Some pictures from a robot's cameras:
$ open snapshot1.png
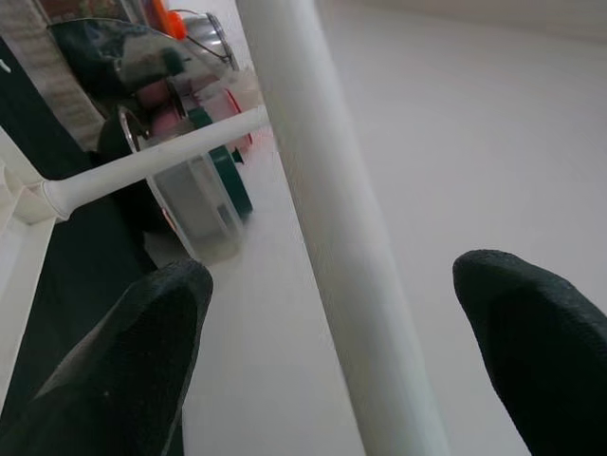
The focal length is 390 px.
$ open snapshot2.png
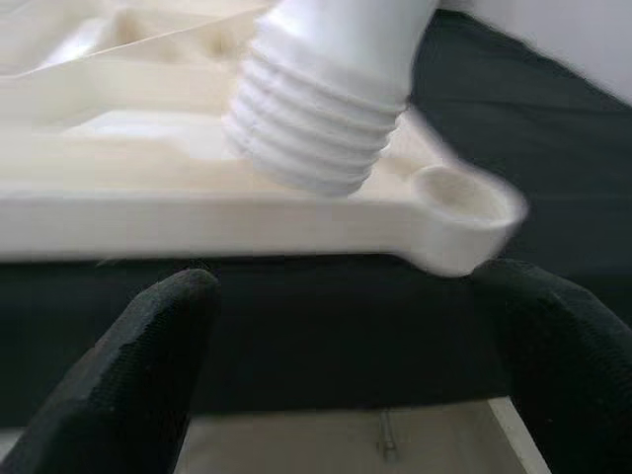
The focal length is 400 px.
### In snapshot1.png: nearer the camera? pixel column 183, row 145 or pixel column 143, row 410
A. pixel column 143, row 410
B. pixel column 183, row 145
A

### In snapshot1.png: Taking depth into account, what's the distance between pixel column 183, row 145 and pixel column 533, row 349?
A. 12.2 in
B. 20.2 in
B

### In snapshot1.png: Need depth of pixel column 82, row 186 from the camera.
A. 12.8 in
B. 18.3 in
B

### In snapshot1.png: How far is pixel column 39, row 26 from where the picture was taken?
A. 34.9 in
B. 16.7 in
A

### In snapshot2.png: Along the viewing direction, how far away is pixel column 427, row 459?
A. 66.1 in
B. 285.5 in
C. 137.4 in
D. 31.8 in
D

